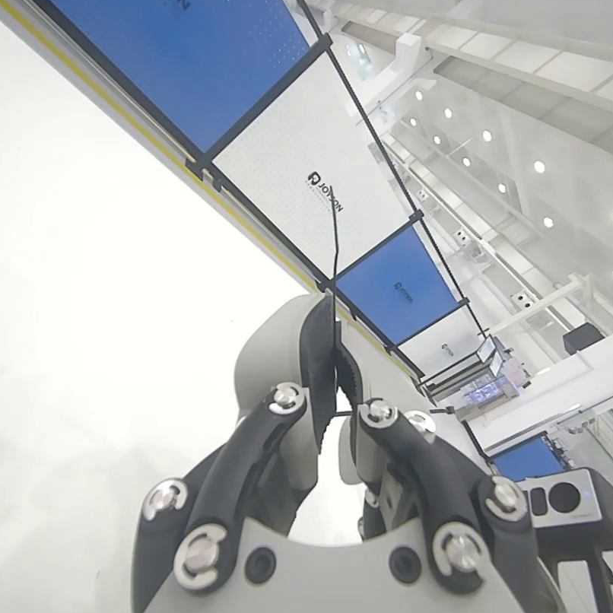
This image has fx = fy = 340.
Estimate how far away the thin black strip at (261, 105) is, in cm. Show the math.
Physical size ≈ 91.7 cm
Opposite edges: (210, 158), (329, 37)
Apparent size = √((329 - 210)² + (158 - 37)²) = 170 px
Distance from the camera = focal length × physical size / apparent size = 340 × 91.7 / 170 = 183.4 cm
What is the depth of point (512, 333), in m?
5.557
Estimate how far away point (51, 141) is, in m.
0.273
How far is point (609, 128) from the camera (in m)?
4.398
